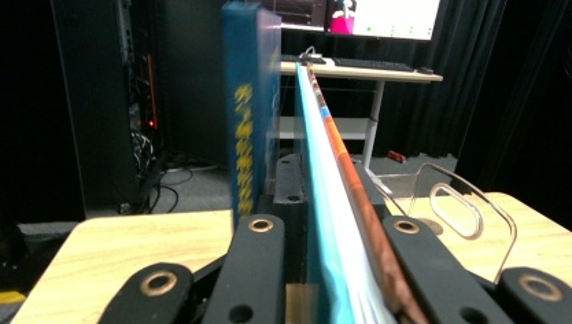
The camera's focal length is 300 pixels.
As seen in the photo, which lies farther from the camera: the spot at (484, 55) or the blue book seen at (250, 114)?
The spot at (484, 55).
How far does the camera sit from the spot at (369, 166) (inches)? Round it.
87 in.
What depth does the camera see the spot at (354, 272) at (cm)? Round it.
6 cm.
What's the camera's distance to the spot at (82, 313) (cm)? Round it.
31 cm.
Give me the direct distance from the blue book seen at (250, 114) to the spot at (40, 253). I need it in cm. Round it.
149 cm.
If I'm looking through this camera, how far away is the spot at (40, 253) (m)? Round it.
1.15 m.
